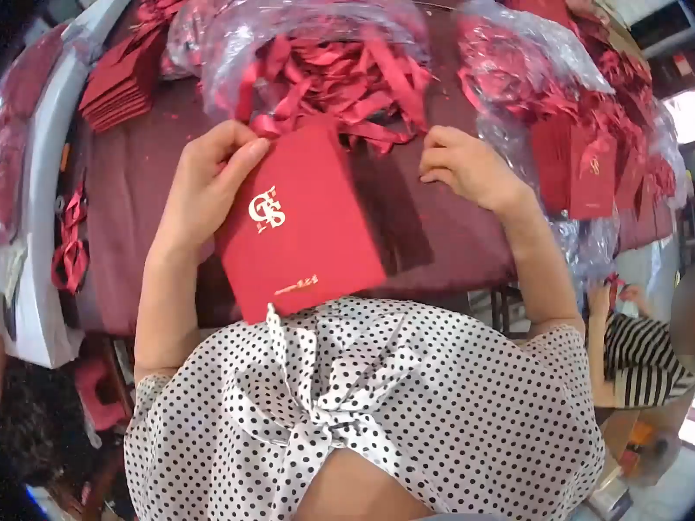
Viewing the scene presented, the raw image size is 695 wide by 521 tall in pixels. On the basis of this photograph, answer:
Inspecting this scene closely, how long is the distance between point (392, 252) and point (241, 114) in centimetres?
22.9

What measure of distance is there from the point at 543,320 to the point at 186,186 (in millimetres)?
396

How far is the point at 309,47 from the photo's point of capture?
0.728 ft

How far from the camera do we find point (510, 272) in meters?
0.33

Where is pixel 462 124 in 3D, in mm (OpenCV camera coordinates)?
(178, -216, 353)

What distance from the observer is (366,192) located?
310 mm

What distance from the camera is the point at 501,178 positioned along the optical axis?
229mm

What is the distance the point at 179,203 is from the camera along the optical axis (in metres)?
0.17

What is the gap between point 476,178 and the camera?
0.24 metres

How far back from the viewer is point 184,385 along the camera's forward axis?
167 millimetres

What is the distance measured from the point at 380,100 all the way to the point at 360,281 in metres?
0.21

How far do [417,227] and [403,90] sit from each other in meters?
0.17

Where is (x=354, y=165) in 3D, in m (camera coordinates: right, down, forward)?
(0.008, -0.115, 0.308)

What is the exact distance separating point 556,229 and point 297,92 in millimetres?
431

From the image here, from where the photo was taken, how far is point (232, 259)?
0.22 metres

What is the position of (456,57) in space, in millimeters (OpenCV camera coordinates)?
(170, -331, 311)

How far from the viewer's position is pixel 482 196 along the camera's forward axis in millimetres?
245

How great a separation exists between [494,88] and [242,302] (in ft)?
1.50
